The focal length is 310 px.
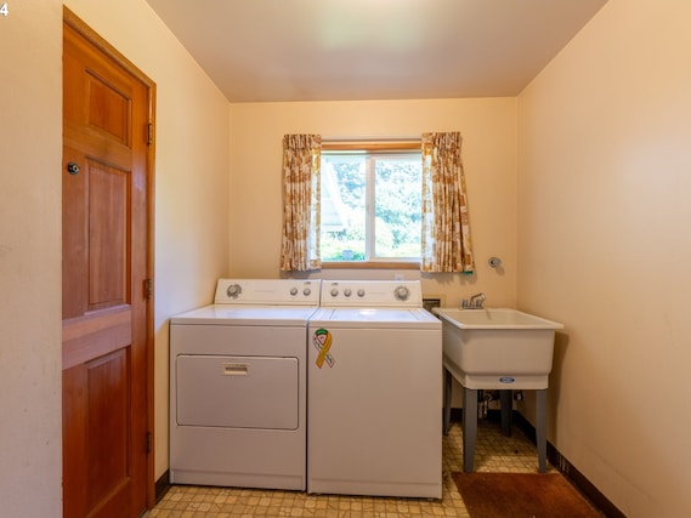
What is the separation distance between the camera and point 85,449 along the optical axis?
1.15 metres

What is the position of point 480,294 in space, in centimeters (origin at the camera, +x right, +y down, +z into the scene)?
(98, 26, 228)

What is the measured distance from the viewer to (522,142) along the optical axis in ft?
7.40

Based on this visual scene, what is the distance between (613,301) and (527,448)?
116cm

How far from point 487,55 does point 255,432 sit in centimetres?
247

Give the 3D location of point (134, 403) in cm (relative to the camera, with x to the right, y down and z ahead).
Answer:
(-95, 65, 139)

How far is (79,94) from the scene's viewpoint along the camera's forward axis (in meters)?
1.09

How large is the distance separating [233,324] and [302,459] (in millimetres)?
768

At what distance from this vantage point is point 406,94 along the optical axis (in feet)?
7.44

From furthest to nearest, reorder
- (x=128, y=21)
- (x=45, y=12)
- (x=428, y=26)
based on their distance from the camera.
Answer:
(x=428, y=26)
(x=128, y=21)
(x=45, y=12)

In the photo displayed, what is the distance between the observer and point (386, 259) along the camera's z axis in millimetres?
2466

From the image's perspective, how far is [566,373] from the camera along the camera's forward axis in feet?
5.85

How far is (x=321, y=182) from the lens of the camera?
7.89 ft

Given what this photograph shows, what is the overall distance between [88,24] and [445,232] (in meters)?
2.12

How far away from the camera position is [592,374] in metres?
1.59

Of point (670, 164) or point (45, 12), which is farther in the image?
point (670, 164)

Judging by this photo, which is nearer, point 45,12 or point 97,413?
point 45,12

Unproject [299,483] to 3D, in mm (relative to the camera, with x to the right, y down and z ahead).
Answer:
(-237, 1150, 1596)

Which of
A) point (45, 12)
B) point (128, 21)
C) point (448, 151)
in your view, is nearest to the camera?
point (45, 12)

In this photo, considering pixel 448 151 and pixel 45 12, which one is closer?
pixel 45 12

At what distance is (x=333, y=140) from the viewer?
240 centimetres

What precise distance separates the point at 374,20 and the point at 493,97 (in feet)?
4.07

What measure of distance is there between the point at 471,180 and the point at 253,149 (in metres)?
1.69
